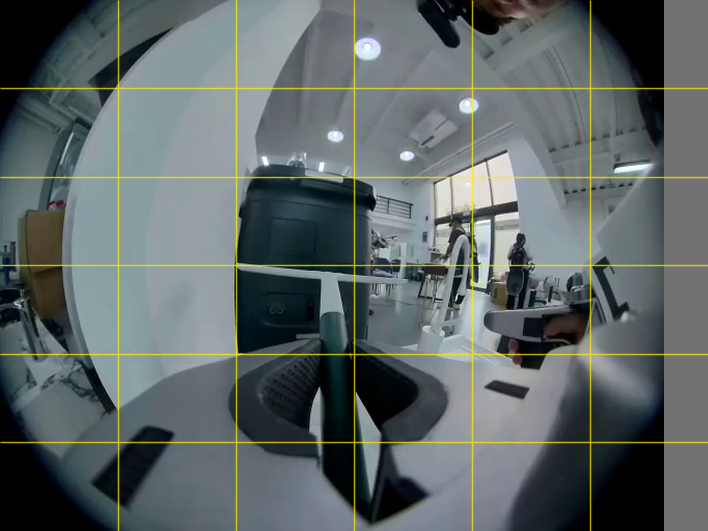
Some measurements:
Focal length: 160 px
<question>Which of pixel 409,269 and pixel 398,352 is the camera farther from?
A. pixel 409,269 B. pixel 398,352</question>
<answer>A.</answer>
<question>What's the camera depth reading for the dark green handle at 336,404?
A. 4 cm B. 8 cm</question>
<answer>B.</answer>
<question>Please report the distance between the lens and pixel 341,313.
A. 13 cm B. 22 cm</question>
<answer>A.</answer>
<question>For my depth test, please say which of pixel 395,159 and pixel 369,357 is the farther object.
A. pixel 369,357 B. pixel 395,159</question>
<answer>B.</answer>
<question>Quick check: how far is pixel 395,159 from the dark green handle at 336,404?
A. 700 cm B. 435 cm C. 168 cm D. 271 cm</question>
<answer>A.</answer>
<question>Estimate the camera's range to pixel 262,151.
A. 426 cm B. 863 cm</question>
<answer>A.</answer>
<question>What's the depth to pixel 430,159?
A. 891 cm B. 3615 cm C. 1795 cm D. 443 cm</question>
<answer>D.</answer>
